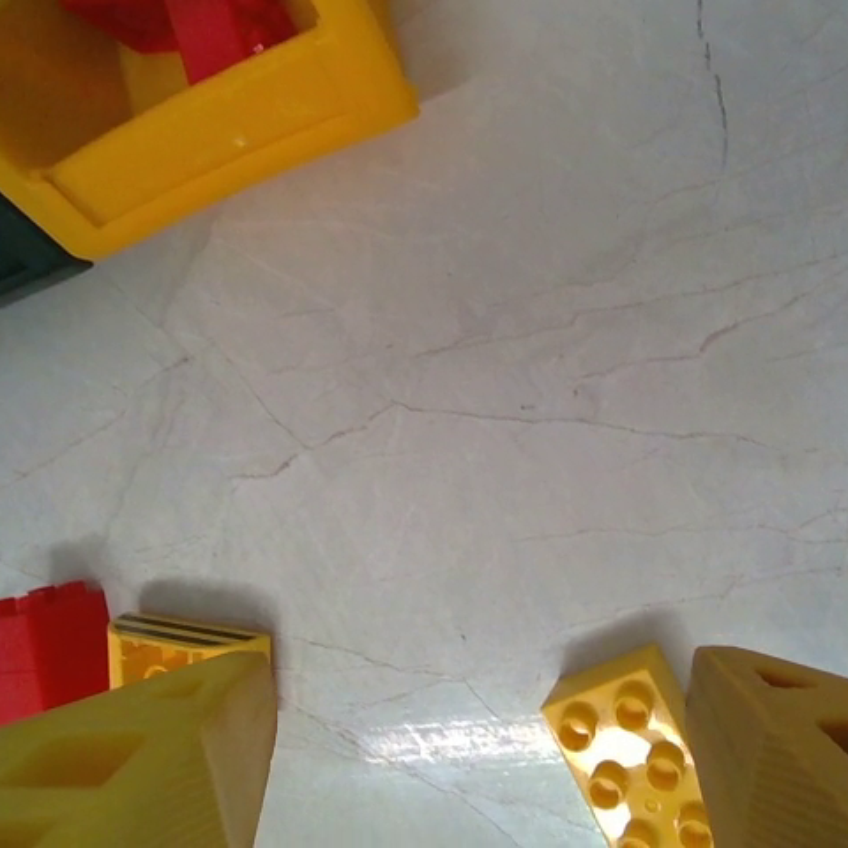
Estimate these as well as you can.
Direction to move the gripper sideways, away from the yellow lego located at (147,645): right.
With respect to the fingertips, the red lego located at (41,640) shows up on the left side of the frame.
